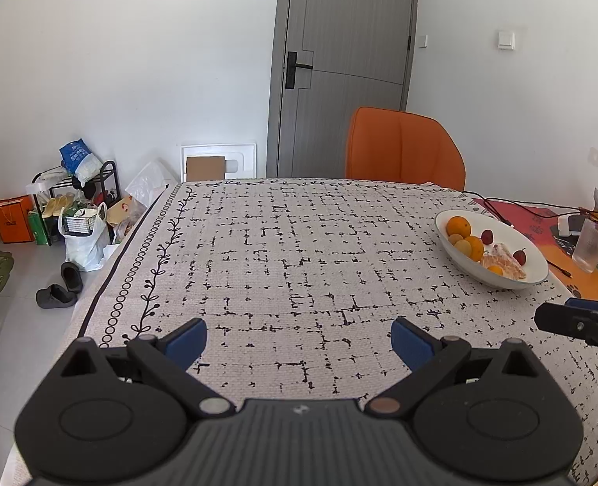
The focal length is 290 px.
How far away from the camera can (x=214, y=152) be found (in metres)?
1.669

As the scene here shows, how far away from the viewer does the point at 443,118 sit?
135.2cm

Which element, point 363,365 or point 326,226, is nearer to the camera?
point 363,365

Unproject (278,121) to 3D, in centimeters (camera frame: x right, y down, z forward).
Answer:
(-12.4, -73.3, 165.2)

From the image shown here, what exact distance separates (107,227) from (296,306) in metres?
1.610

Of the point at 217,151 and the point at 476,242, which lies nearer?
the point at 476,242

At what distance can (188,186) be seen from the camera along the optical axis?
0.549 metres

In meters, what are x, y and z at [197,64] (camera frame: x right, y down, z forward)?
(-0.588, -1.041, 1.389)

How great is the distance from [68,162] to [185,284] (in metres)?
1.700

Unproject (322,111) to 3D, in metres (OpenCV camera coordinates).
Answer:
(0.141, -0.811, 1.655)

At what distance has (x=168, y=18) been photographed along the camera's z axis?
3.884 ft

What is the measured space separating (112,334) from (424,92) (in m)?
1.857

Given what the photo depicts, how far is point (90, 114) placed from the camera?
136.5cm

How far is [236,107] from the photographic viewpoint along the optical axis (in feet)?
5.153

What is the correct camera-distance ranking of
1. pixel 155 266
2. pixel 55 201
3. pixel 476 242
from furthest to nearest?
pixel 55 201 > pixel 476 242 > pixel 155 266

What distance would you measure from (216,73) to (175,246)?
1499 mm

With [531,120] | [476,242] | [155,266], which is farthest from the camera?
[531,120]

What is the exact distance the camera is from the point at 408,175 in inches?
36.79

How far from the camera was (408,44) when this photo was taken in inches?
58.15

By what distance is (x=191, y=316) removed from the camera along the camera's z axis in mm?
263

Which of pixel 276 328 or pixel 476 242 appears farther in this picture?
pixel 476 242

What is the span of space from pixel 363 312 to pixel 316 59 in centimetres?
166.8

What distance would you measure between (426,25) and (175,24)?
1.498 meters
